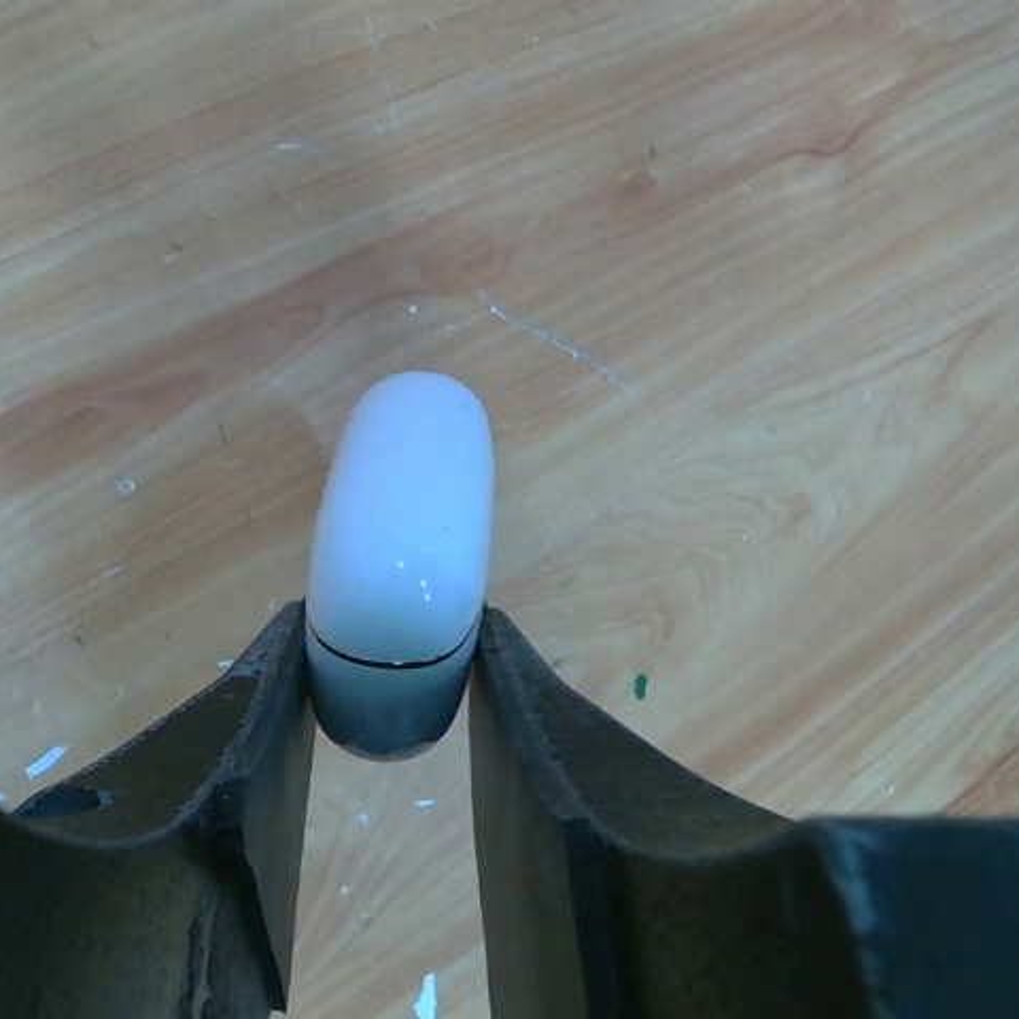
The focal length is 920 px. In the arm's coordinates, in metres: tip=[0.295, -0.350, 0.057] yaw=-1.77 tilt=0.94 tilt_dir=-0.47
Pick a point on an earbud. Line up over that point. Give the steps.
Earbud: at (402, 540)
Going straight down, the gripper lands at: (322, 601)
Offset right in the image: about -0.013 m (as if seen from straight overhead; perspective puts the point's pixel right of the landing spot)
Offset up in the image: about 0.015 m
Image right, in the arm's axes = (cos(yaw), sin(yaw)) = (cos(-1.77), sin(-1.77)) = (-0.198, -0.980)
Image up, in the arm's axes = (-sin(yaw), cos(yaw)) = (0.980, -0.198)
Move = offset right * image right + offset up * image up = -0.013 * (-0.198, -0.980) + 0.015 * (0.980, -0.198) = (0.017, 0.010) m
Goal = tip + move = (0.295, -0.350) + (0.017, 0.010) = (0.312, -0.340) m
Length of the move = sqrt(0.017^2 + 0.010^2) = 0.01972 m
Lined up before moving (within 0.02 m)? 0.01972 < 0.02, so yes
